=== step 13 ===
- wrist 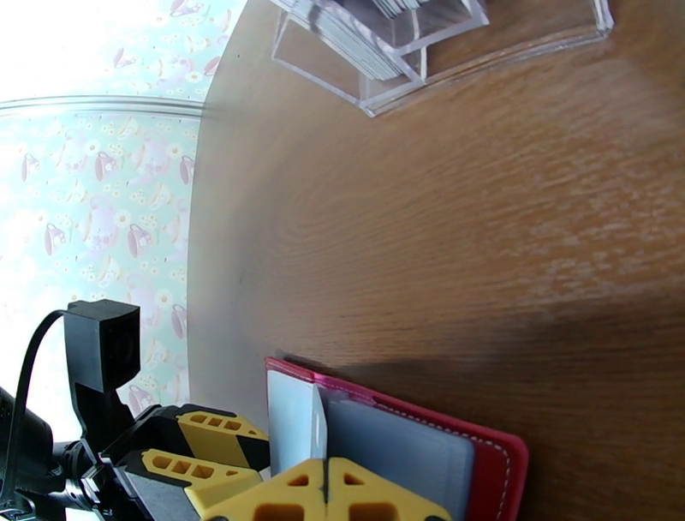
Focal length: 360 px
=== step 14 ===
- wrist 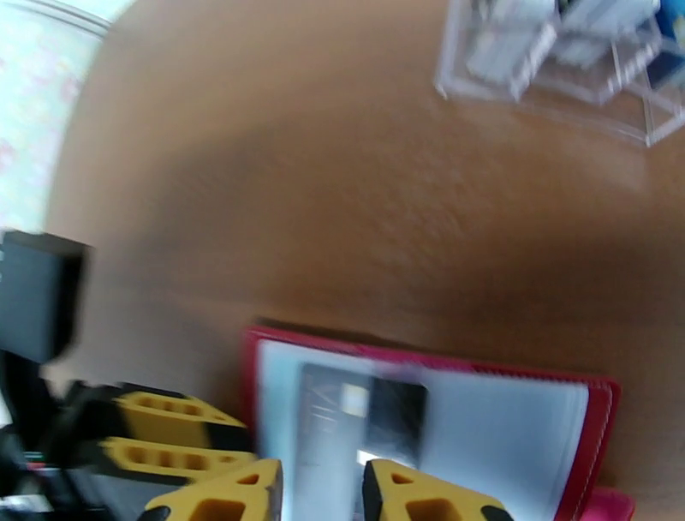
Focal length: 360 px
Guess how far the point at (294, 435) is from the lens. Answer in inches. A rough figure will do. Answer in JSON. {"result_in": 6}
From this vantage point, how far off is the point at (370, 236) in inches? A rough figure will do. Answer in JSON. {"result_in": 6}
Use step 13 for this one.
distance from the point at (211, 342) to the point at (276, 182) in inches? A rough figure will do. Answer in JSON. {"result_in": 10}
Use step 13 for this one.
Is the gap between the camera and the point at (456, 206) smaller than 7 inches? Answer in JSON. {"result": true}
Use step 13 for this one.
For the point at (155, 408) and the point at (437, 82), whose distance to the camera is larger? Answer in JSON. {"result": "point at (155, 408)"}
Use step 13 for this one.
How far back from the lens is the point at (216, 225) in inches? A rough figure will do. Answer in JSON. {"result_in": 15}
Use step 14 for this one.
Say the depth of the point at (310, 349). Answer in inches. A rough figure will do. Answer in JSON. {"result_in": 6}
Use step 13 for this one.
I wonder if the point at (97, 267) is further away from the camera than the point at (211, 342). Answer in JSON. {"result": true}
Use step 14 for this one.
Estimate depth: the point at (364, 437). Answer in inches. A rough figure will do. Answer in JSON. {"result_in": 5}
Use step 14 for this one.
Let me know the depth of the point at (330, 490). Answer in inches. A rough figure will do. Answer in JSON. {"result_in": 6}
